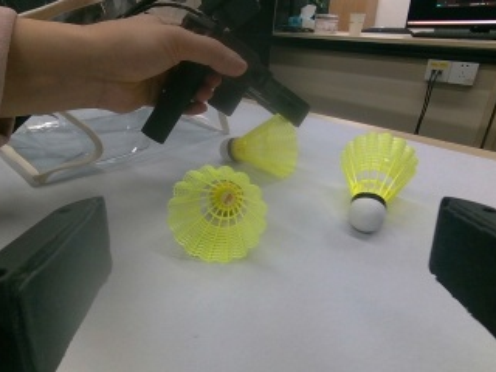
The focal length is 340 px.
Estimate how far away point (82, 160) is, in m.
0.345
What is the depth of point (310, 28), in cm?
195.4
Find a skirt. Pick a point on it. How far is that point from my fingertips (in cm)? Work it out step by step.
Where the fingertips would meet: at (266, 211), depth ≈ 11.2 cm
Skirt: at (264, 144), depth ≈ 34.7 cm
Ahead = object depth - fingertip depth = 34.7 - 11.2 = 23.5 cm
Right of the fingertips ≈ 1.7 cm
Down from the fingertips ≈ -5.1 cm
Distance = √(ahead² + right² + down²) = √(23.5² + 1.7² + (-5.1)²) = 24.1 cm
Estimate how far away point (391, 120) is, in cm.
158.4
